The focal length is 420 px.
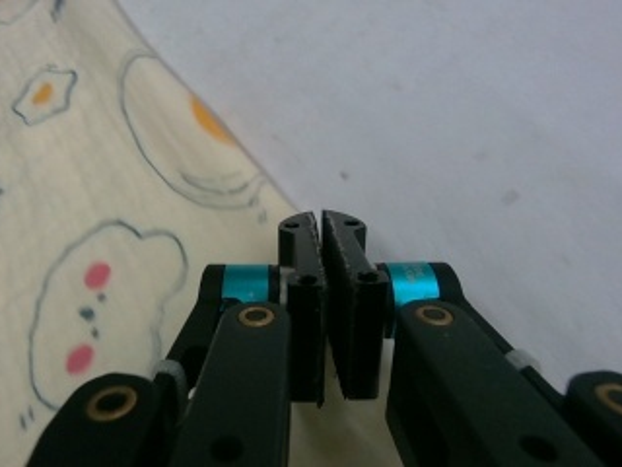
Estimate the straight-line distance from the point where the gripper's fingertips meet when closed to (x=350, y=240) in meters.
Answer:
0.027

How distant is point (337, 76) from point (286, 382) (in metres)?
0.111

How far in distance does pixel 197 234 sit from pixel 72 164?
61 mm

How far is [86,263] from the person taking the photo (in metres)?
0.127

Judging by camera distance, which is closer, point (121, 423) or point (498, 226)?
point (121, 423)

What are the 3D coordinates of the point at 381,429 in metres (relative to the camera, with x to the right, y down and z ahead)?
(0.015, 0.041, 0.089)

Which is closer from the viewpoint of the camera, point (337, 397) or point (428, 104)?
point (337, 397)

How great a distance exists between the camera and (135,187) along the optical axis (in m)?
0.136

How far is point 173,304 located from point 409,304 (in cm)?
7.1

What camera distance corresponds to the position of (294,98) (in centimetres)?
14.0

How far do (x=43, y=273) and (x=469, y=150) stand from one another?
0.134 meters

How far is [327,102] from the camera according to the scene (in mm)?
137

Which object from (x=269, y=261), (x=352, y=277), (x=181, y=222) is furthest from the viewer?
(x=181, y=222)

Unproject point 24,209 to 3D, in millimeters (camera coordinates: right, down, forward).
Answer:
(-102, -9, 141)

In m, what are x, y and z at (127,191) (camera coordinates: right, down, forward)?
(-0.061, -0.014, 0.136)

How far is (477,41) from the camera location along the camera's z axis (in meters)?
0.137

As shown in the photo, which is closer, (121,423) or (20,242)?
(121,423)

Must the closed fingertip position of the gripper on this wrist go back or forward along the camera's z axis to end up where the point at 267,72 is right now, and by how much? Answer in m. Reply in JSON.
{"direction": "forward", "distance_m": 0.034}

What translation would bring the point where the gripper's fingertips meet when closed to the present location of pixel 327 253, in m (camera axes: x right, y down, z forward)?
(0.005, -0.002, -0.019)

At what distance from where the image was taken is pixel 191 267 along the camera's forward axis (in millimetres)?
120

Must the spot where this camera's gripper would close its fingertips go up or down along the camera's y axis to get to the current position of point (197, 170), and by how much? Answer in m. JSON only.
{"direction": "up", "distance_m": 0.027}

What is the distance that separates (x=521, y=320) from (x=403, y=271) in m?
0.038

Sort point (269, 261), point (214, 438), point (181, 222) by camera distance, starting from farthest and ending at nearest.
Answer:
point (181, 222) → point (269, 261) → point (214, 438)

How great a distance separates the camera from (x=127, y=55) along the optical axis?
16.4cm

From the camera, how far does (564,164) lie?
0.379 feet

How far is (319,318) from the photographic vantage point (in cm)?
7.7
